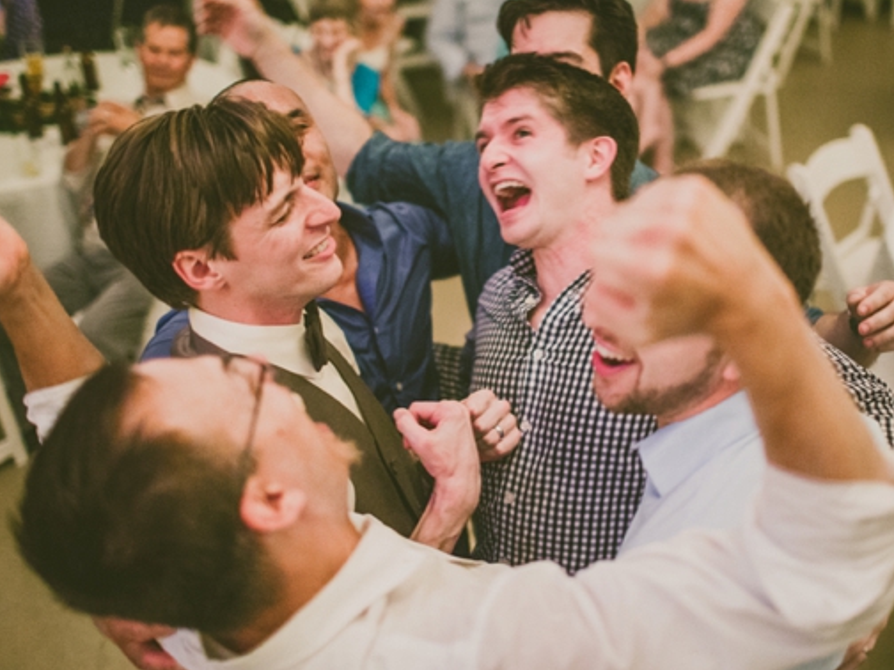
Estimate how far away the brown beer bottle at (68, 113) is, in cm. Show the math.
Opposite edges: (60, 83), (62, 142)
True span ~ 24.1 cm
Apparent span = sqrt((62 - 60)**2 + (142 - 83)**2) = 59 px
Focal length ~ 880 px
Depth = focal length * true span / apparent span = 880 * 24.1 / 59 = 359.5 cm
